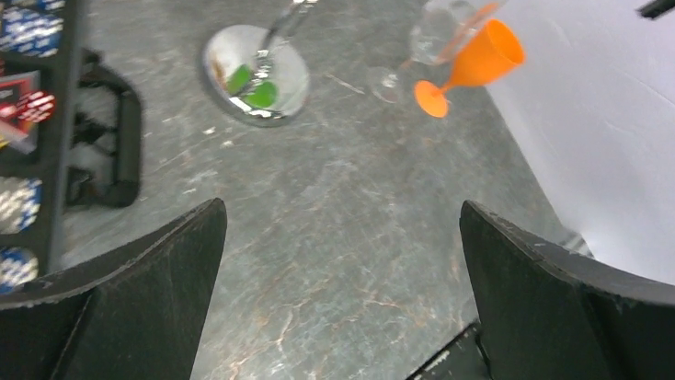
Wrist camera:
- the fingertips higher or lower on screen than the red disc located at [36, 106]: lower
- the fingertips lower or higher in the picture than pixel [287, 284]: higher
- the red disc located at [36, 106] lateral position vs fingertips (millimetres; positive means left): +252
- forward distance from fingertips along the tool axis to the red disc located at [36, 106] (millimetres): 158
